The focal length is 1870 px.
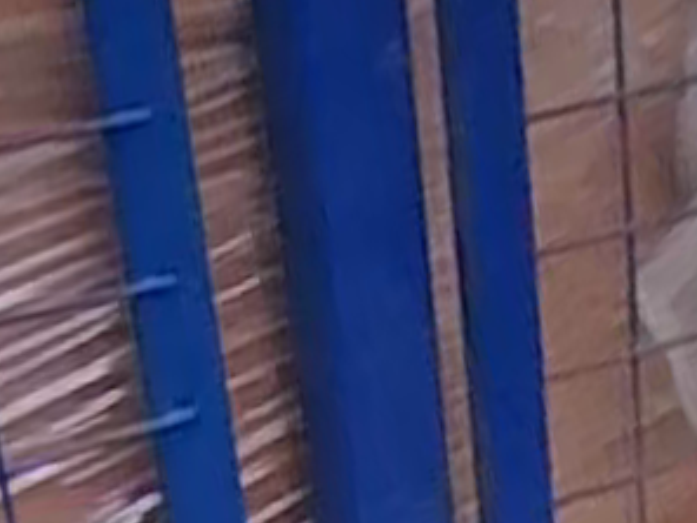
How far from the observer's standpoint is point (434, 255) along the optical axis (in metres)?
0.87

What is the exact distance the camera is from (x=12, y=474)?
0.84m

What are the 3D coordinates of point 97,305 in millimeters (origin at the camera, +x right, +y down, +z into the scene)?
(-112, 19, 834)

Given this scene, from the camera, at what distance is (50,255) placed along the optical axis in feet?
2.68

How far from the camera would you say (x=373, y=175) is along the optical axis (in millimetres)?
853

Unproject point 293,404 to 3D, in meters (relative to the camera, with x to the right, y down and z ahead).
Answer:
(-0.026, 0.067, 0.892)

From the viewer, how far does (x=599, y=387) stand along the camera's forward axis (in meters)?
0.89

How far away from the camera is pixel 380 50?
0.81m

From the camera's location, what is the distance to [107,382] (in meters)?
0.85

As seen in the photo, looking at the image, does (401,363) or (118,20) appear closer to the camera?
(118,20)

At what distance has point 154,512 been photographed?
881mm

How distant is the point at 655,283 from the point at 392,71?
0.573ft

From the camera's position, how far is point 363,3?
2.599 feet

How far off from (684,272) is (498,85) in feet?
0.46

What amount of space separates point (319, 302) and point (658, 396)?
7.48 inches

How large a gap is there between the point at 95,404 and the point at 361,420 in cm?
12.6

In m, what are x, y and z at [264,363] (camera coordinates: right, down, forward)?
(-0.039, 0.048, 0.884)

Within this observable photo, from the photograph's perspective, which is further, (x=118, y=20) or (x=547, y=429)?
(x=547, y=429)

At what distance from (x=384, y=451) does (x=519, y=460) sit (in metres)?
0.06

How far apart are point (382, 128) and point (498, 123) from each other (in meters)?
0.05
